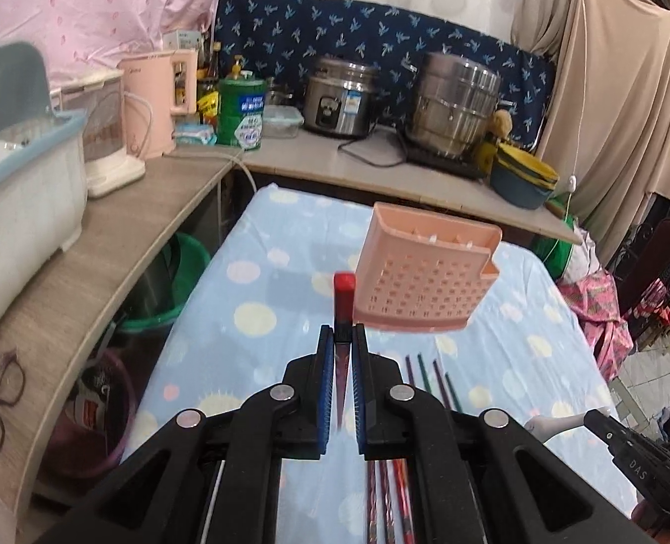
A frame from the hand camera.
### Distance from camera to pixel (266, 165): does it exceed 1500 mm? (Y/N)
N

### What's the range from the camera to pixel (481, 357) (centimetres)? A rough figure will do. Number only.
38

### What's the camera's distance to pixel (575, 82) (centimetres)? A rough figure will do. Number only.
76

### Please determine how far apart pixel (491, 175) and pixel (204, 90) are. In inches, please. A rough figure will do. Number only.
40

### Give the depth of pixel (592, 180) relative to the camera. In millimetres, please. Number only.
996

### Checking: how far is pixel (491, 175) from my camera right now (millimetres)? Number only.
880

